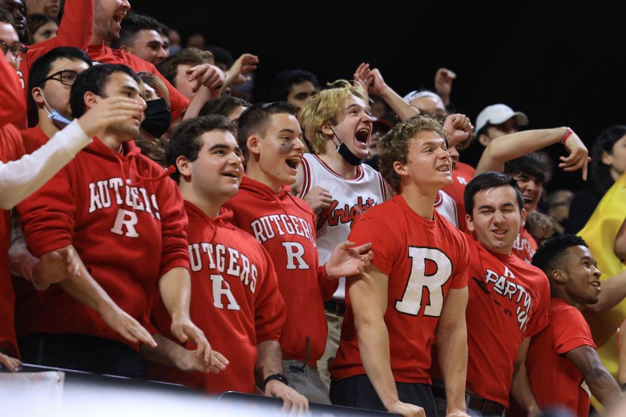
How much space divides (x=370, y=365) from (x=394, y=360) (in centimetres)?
33

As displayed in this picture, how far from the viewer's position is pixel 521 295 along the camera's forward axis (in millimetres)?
8484

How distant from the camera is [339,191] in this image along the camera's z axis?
8719mm

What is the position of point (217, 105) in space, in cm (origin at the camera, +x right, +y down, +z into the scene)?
(-49, -53, 903)

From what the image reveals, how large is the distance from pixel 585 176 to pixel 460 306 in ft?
6.78

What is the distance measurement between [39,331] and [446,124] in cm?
450

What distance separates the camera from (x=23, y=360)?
5.80 m

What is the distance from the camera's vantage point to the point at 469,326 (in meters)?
8.32

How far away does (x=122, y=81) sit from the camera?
6.30 m

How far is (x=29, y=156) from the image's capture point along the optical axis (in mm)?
5316

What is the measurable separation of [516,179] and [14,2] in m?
3.62

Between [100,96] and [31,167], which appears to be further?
[100,96]

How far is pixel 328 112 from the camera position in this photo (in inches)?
368

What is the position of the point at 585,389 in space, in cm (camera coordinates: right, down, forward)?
(138, 92, 888)

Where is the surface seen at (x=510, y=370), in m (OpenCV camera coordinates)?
(0.93, 0.77, 8.29)

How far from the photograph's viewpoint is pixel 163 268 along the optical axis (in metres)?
6.24

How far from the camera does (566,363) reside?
28.8ft

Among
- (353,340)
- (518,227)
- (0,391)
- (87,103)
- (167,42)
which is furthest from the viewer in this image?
(167,42)

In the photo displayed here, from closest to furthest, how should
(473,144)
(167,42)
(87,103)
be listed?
1. (87,103)
2. (167,42)
3. (473,144)

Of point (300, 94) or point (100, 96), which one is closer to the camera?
point (100, 96)

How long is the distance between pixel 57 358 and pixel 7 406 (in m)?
1.14

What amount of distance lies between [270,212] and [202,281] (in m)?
1.20

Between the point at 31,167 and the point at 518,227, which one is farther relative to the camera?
the point at 518,227
